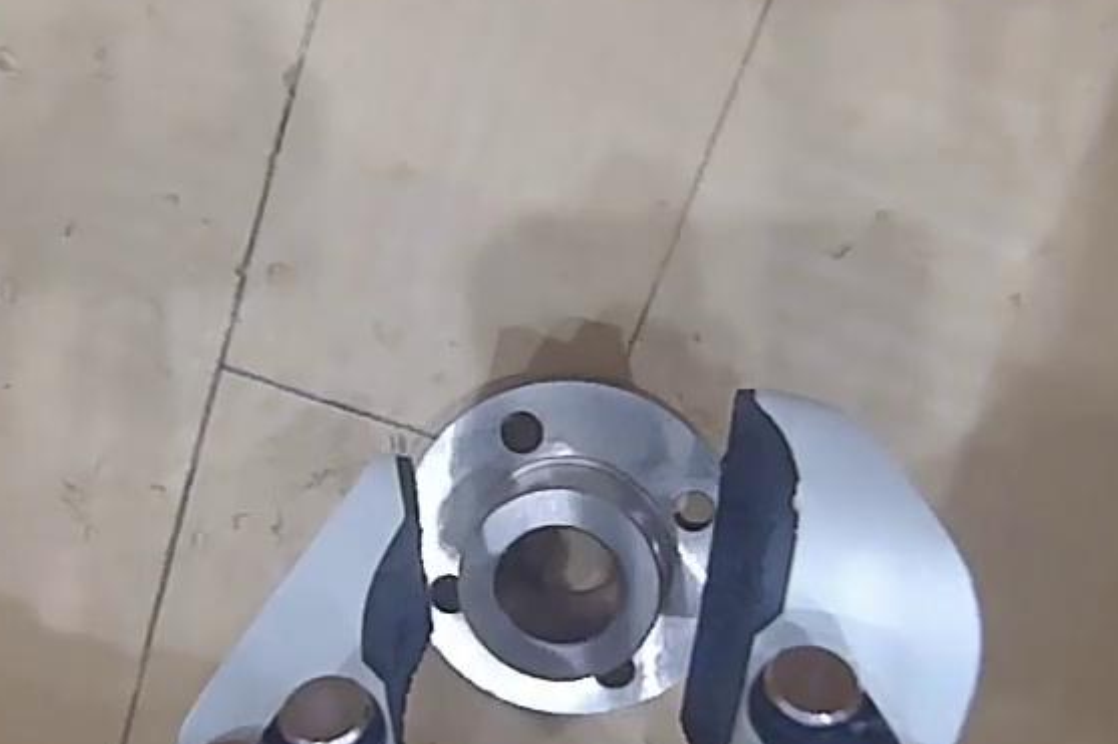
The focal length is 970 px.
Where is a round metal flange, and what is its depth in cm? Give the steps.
Pixel: (567, 498)
Edges: (568, 382), (568, 714)
Apparent span = 714 - 382 = 332 px
Real span ≈ 4.8 cm
Depth = focal length * real span / apparent span = 970 * 4.8 / 332 = 14.0 cm
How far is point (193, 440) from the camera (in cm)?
15.9
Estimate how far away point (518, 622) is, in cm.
13.5
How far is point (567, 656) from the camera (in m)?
0.135
